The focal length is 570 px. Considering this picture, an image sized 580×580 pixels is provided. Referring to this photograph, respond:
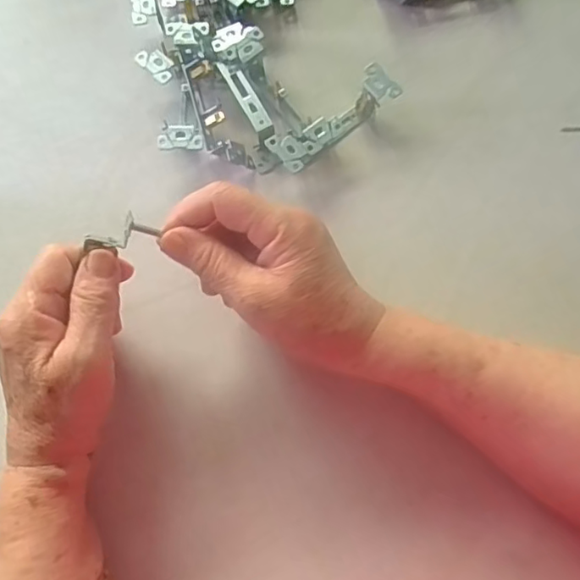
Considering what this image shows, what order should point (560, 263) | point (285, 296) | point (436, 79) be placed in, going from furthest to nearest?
point (436, 79)
point (560, 263)
point (285, 296)

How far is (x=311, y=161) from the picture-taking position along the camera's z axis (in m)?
0.429

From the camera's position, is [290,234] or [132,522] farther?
[132,522]

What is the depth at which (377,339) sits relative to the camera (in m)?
0.317

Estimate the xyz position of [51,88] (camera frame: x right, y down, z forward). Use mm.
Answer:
(-190, -160, 451)

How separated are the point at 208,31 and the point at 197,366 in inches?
9.94

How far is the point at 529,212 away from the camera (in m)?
0.408

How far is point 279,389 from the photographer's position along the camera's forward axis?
1.244 feet

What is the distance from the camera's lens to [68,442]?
31.0 cm

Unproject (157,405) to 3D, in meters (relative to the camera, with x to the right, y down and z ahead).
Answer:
(-0.088, 0.076, 0.372)

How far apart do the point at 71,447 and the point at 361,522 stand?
0.184 metres

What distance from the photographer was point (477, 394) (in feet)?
1.034

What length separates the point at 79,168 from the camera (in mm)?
430

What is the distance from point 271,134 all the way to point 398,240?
0.120 meters

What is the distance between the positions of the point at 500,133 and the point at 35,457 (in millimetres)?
379

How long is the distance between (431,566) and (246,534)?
0.380ft

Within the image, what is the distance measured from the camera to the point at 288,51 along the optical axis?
1.497 ft

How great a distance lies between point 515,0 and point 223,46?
0.242 metres

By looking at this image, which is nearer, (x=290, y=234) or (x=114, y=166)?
(x=290, y=234)

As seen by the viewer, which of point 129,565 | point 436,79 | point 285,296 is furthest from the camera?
point 436,79

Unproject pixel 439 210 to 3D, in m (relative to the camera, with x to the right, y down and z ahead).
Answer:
(0.109, -0.058, 0.417)

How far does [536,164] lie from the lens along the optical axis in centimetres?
41.9

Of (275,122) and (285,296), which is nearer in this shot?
(285,296)
